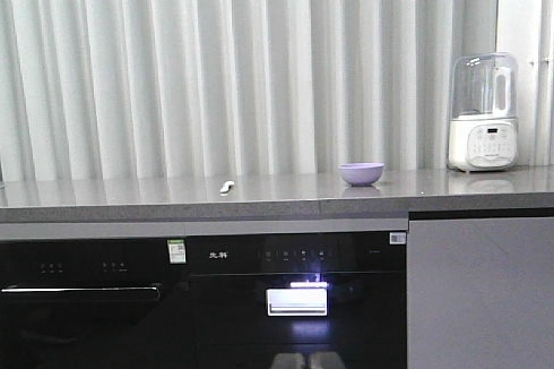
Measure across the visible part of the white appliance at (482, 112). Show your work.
True size ≈ 22.2 cm
Endpoints: (451, 112), (516, 112)
Apparent size = 516 - 451 = 65 px
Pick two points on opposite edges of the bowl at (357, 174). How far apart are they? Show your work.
True size ≈ 11.6 cm
Endpoints: (340, 174), (381, 174)
Apparent size = 381 - 340 = 41 px
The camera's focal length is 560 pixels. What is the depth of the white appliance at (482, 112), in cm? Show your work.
Distance from the camera = focal length × true size / apparent size = 560 × 22.2 / 65 = 191.3 cm
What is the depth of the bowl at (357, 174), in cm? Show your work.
Distance from the camera = focal length × true size / apparent size = 560 × 11.6 / 41 = 158.4 cm
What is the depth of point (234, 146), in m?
2.071
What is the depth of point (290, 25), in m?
1.968
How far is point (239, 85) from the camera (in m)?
2.007
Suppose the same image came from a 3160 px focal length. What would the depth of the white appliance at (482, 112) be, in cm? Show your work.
Distance from the camera = focal length × true size / apparent size = 3160 × 22.2 / 65 = 1079.3 cm
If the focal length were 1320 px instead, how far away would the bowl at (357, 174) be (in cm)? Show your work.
Distance from the camera = focal length × true size / apparent size = 1320 × 11.6 / 41 = 373.5 cm
